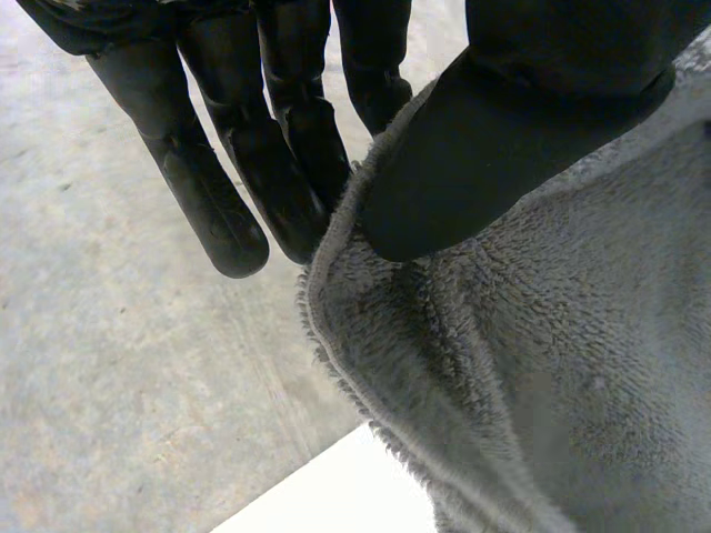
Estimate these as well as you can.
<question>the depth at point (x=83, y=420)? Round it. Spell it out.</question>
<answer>fifty-three centimetres</answer>
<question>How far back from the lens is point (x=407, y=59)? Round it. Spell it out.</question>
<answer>eighty-three centimetres</answer>
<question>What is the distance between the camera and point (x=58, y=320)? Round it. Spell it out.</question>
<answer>fifty-three centimetres</answer>
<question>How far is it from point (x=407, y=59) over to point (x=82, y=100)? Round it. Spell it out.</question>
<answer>fifty-six centimetres</answer>
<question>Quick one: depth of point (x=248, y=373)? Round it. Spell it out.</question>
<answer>sixty-three centimetres</answer>
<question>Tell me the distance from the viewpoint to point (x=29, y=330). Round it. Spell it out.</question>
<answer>fifty-two centimetres</answer>
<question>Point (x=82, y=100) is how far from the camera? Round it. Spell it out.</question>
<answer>fifty-seven centimetres</answer>
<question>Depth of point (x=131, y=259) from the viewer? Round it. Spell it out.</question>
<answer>fifty-seven centimetres</answer>
